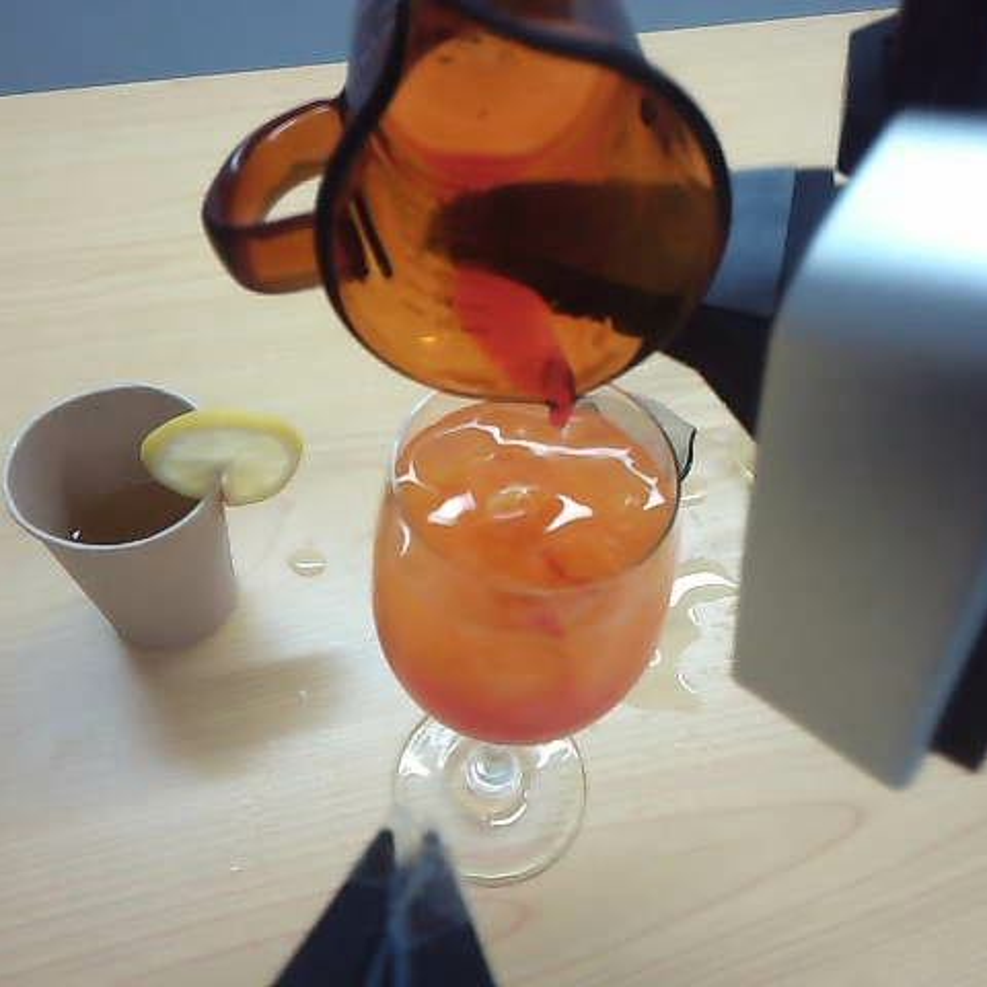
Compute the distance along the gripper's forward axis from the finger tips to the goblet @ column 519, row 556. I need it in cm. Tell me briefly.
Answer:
Looks like 10.5 cm.
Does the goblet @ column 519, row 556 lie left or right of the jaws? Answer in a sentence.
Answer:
That's right.
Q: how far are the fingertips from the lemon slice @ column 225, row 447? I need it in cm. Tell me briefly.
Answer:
About 24.9 cm from the lemon slice @ column 225, row 447.
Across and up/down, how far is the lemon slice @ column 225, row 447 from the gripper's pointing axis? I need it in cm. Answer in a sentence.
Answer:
Go 8.6 cm left and 6.2 cm down.
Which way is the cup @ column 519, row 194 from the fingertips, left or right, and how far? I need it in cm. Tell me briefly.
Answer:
Roughly 1.2 cm right.
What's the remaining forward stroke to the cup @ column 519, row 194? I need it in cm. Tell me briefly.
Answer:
Roughly 8.4 cm.
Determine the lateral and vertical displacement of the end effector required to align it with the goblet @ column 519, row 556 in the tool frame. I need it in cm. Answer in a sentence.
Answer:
You'd move 1.4 cm right and 3.0 cm down.
